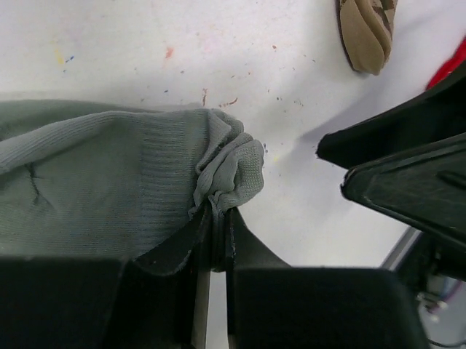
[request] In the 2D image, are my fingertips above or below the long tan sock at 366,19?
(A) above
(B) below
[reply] B
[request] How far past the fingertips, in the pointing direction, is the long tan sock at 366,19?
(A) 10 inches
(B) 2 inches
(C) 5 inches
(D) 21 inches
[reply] C
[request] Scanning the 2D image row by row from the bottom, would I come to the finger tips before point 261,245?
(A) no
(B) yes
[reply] A
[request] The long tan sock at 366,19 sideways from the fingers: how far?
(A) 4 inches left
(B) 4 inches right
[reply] B
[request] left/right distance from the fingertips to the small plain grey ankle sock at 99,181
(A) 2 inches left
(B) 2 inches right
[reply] A
